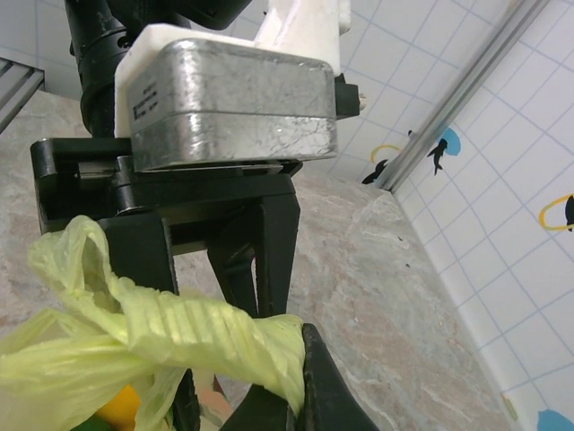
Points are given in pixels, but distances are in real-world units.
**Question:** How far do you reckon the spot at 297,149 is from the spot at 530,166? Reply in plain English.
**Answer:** Just about 627 mm.

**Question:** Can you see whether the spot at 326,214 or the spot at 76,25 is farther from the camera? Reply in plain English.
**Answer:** The spot at 326,214 is further away.

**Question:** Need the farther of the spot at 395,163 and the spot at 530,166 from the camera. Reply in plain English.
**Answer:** The farther one is the spot at 395,163.

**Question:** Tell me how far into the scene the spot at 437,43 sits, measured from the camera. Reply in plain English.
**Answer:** Its depth is about 650 mm.

